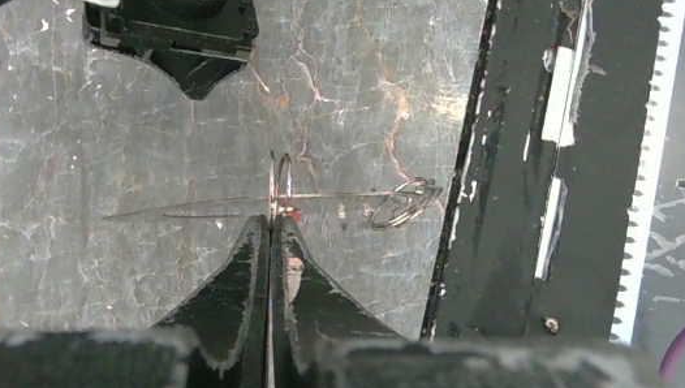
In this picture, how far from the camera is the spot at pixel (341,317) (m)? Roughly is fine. Maybe 0.09 m.
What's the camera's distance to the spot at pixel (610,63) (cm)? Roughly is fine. Roughly 42 cm from the viewpoint.
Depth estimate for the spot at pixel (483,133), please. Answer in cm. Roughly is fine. About 42 cm from the camera.
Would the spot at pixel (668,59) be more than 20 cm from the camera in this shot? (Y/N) Y.
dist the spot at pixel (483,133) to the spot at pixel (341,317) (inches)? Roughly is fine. The distance is about 14 in.
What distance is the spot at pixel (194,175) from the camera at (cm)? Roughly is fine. It's 42 cm away.
